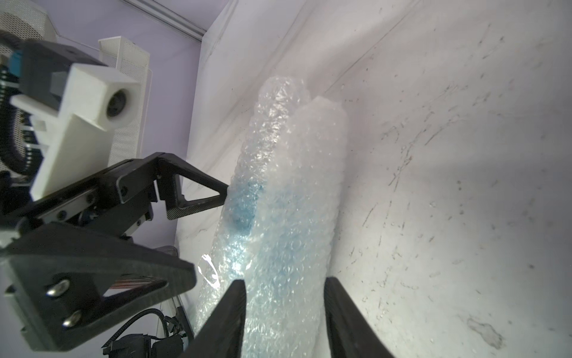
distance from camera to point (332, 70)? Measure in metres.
0.210 metres from the camera.
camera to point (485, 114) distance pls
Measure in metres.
The camera is 0.117 metres from point (485, 114).
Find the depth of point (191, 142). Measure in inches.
Its depth is about 24.3 inches.
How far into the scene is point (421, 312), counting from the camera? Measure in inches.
5.1 inches, roughly.
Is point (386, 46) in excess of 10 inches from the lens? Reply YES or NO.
NO.
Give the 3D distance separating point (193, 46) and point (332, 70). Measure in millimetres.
About 645 millimetres.
